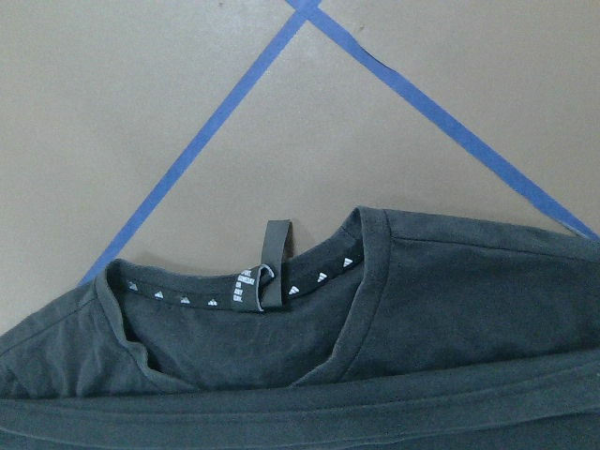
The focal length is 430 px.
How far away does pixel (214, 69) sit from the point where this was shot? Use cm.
29.8
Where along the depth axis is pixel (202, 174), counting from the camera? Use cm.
29.7
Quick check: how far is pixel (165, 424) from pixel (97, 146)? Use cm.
20.1
